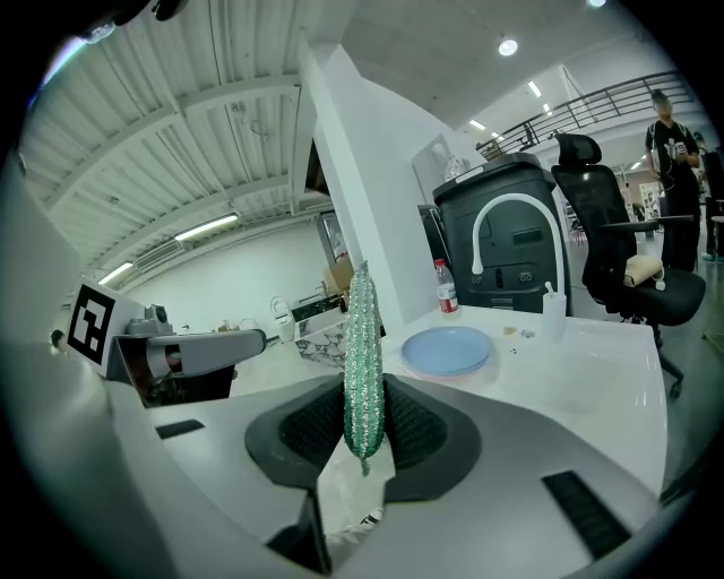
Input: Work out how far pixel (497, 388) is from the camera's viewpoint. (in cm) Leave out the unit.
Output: 26.8
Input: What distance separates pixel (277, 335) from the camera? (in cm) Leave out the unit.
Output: 353.4
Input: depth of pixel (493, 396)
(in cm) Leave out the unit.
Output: 25.5
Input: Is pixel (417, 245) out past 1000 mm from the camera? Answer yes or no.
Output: no
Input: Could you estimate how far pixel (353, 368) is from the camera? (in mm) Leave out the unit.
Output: 93
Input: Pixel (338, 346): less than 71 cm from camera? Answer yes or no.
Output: no
